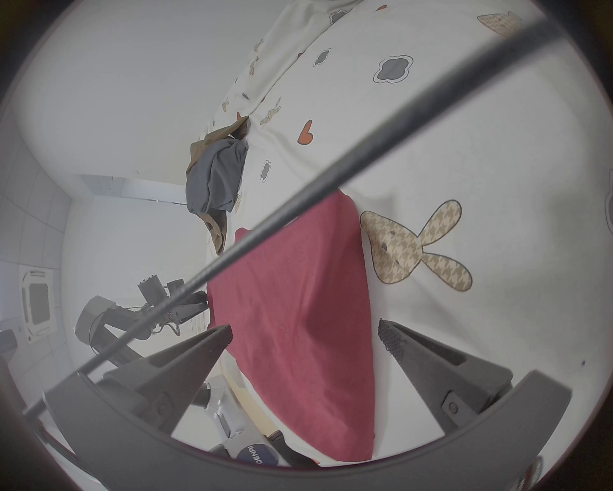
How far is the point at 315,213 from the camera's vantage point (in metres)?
0.110

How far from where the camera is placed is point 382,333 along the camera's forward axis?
8.9cm

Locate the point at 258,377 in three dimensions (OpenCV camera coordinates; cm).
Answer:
(-5.1, 14.1, 14.8)

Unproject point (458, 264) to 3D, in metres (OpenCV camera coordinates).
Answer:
(0.092, 0.011, 0.077)

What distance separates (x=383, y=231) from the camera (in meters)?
0.118

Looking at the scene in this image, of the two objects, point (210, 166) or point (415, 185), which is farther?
point (210, 166)

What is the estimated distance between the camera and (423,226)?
97 mm

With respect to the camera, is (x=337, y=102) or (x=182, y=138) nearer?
(x=337, y=102)

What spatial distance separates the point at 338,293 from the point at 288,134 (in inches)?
10.71

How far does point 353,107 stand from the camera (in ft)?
0.479

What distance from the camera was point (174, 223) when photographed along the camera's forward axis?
2.552 meters

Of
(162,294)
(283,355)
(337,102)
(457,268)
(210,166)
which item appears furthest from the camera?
(210,166)

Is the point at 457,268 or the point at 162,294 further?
the point at 162,294

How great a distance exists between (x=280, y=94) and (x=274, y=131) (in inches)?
5.16

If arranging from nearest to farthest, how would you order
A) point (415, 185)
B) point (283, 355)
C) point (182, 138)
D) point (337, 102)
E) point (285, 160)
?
point (415, 185) < point (283, 355) < point (337, 102) < point (285, 160) < point (182, 138)

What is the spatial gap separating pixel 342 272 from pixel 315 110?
233mm

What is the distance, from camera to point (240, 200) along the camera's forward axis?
428mm

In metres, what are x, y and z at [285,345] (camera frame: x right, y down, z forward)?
(-0.017, 0.084, 0.128)

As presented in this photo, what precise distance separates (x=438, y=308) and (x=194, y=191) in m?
0.631

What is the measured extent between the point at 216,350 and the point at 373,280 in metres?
0.115

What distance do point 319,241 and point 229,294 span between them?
174mm

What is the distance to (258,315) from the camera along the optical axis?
0.522ft

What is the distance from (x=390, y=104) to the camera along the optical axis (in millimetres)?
112
